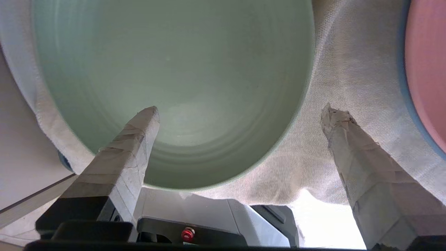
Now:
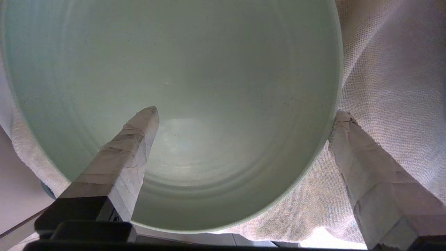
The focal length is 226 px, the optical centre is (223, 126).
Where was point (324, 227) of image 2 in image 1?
[306, 188]
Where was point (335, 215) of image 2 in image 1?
[316, 175]
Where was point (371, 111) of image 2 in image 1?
[341, 78]
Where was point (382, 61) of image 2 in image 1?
[349, 34]
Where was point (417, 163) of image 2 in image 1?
[382, 124]
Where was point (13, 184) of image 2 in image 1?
[36, 155]
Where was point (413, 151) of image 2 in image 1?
[378, 113]
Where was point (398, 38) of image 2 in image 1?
[362, 14]
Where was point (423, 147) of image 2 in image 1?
[386, 109]
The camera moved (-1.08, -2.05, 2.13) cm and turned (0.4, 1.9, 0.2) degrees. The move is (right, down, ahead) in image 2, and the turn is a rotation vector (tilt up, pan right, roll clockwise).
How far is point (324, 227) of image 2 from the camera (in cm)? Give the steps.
Same point in image 1: (306, 188)
Lens distortion: small
Without the rotation = (306, 188) rotated by (-0.4, -1.9, -0.2) degrees = (298, 189)
Parallax in y = 189 − 227 = -38 px
Pixels from centre = 189 − 126 = 63 px
Depth = (focal length × move down − pixels from centre × move ahead) ÷ parallax = (226 × (-2.05) − 63 × 2.13) ÷ (-38) = (-463.3 − 134.19) ÷ (-38) = -597.49 ÷ (-38) = 15.7 cm
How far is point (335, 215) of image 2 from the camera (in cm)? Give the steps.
Same point in image 1: (316, 175)
Lens distortion: small
Without the rotation = (316, 175) rotated by (-0.4, -1.9, -0.2) degrees = (308, 176)
Parallax in y = 176 − 215 = -39 px
Pixels from centre = 176 − 126 = 50 px
Depth = (focal length × move down − pixels from centre × move ahead) ÷ parallax = (226 × (-2.05) − 50 × 2.13) ÷ (-39) = (-463.3 − 106.5) ÷ (-39) = -569.8 ÷ (-39) = 14.6 cm
